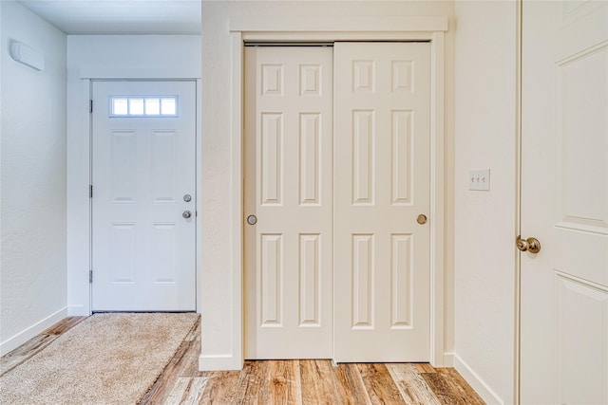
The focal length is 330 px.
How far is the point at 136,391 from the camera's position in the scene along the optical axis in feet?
5.81

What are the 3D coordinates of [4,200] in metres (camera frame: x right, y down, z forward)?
(-2.01, -0.01, 2.23)

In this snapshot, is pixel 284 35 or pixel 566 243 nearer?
pixel 566 243

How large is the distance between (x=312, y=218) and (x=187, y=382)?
1152mm

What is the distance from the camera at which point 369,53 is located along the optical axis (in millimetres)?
1997

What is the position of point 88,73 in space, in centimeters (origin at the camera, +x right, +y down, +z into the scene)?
(-181, -109, 280)

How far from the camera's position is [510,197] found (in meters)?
1.54

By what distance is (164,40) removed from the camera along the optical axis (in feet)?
9.23

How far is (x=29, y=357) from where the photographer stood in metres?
2.15

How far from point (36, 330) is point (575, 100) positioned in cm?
351

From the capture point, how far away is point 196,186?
9.37 ft

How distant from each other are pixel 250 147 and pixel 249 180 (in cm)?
20

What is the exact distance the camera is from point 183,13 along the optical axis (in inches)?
96.9

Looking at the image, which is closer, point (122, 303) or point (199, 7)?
point (199, 7)

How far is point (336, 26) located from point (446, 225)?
53.0 inches

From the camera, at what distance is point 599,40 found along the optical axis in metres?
1.13

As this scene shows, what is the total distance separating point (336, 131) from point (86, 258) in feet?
7.91

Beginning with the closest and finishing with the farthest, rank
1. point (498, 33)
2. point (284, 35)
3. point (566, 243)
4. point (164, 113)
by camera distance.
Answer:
point (566, 243) < point (498, 33) < point (284, 35) < point (164, 113)

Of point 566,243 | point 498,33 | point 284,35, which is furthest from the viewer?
point 284,35

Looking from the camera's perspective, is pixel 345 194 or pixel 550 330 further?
pixel 345 194

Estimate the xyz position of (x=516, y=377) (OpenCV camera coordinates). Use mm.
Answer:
(965, 799, 1514)

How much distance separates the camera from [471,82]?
6.01 feet

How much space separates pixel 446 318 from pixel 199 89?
2.58 meters
